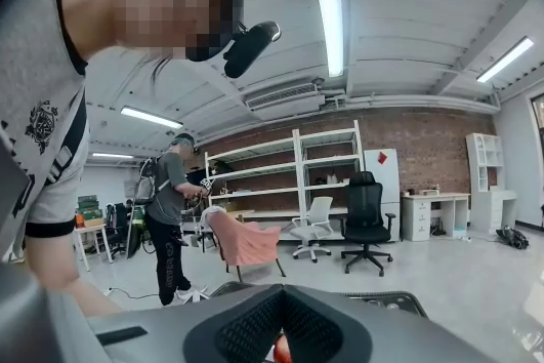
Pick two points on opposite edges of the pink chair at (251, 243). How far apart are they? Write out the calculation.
Actual size ~ 55.1 cm
Edge pixels: (220, 247), (277, 241)
Size in the image = sqrt((277 - 220)**2 + (247 - 241)**2) = 57 px
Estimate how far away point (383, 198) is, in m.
2.027
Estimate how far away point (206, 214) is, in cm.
133.6
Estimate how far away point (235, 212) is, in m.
2.429
